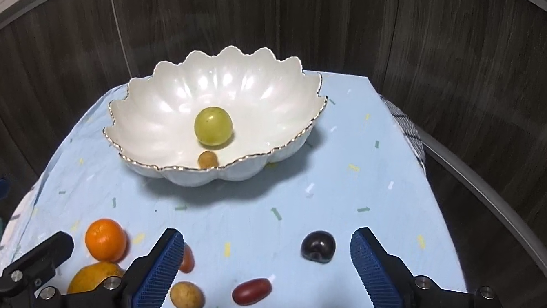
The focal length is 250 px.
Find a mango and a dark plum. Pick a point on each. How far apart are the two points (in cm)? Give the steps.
Mango: pixel (94, 277), depth ≈ 15.9 cm
Dark plum: pixel (317, 246), depth ≈ 19.7 cm
Offset across the image ≈ 18.8 cm
Depth offset = 19.7 - 15.9 = 3.8 cm
Distance = √(offset across the image² + depth offset²) = √(18.8² + 3.8²) = 19.2 cm
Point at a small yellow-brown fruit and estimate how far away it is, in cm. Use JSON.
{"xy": [187, 295], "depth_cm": 16.9}
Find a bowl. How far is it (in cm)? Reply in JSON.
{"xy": [165, 109], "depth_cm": 36.5}
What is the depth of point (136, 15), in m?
0.449
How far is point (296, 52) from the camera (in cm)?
65.2
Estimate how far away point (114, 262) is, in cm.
20.3
